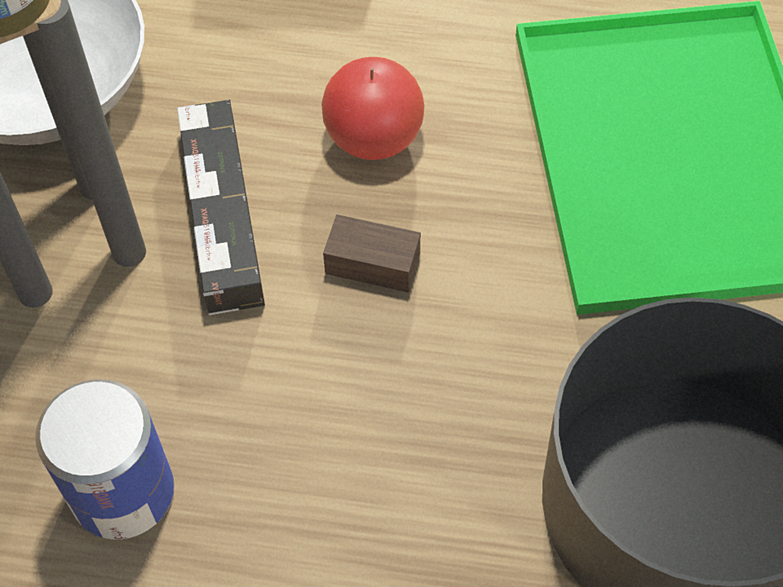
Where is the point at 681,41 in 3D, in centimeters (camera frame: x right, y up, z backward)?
(25.4, 22.1, -114.2)

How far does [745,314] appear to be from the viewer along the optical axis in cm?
88.0

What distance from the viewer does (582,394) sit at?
3.054ft

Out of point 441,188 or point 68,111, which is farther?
point 441,188

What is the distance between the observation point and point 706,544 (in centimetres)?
90.7

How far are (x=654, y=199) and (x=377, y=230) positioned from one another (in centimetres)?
23.0

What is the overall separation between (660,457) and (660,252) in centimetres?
17.7

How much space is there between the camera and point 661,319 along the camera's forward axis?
0.90 m

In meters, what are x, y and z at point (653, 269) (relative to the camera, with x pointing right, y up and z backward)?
(0.205, 0.019, -1.023)

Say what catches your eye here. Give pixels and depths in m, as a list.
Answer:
- block (372, 253): 1.000 m
- tray (661, 152): 1.081 m

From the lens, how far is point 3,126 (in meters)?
1.09

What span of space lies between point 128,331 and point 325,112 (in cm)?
23.4

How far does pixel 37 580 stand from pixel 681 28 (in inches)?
27.77

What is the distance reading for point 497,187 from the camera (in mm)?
1068

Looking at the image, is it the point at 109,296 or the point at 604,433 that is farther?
the point at 109,296

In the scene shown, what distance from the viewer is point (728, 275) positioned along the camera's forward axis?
102.0 cm

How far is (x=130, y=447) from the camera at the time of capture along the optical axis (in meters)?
0.83

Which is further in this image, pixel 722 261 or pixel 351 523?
pixel 722 261
